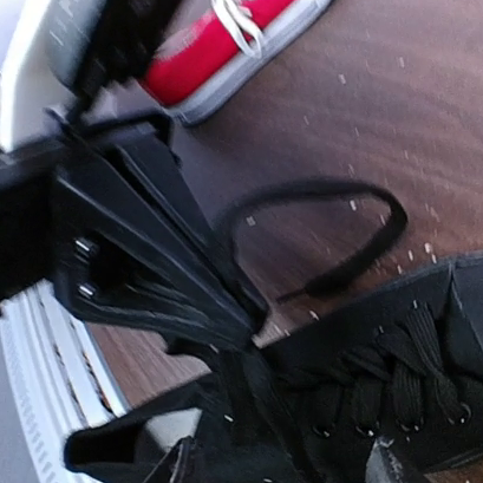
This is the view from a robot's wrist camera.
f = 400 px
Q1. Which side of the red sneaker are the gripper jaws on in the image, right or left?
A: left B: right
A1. B

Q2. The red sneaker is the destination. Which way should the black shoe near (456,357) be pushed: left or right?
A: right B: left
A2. B

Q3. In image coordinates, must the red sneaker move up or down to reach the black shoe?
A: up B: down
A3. B

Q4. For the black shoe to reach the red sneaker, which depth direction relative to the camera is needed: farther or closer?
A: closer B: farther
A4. B

